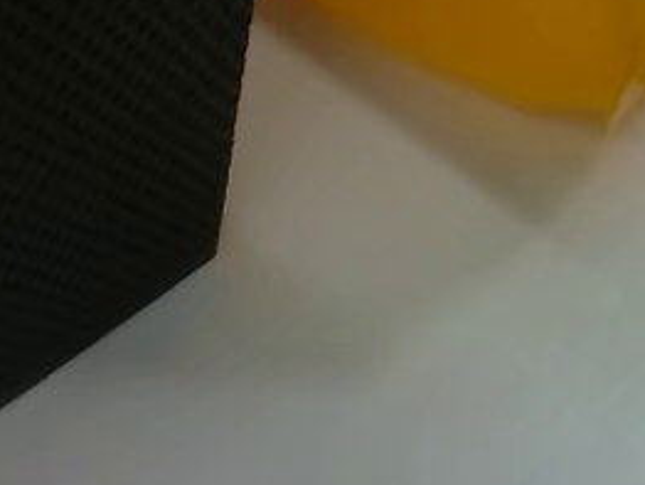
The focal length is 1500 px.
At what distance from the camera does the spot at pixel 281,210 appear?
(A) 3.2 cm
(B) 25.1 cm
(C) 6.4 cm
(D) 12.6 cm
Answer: B
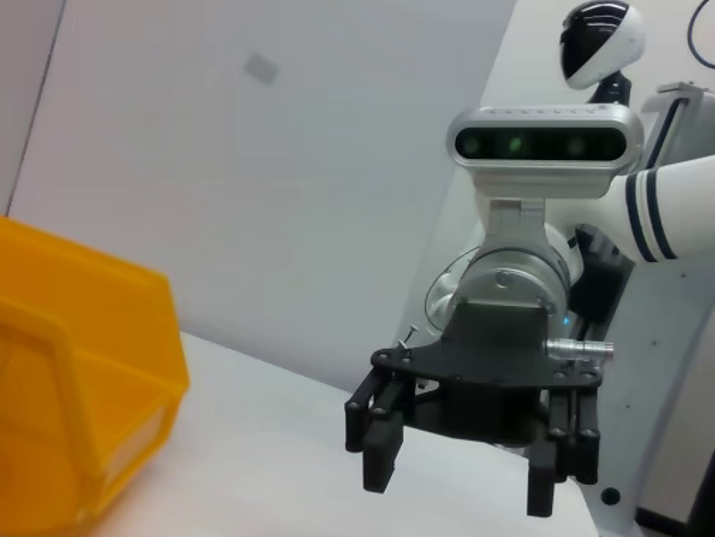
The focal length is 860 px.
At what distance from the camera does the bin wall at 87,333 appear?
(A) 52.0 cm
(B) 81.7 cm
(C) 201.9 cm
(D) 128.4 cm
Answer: A
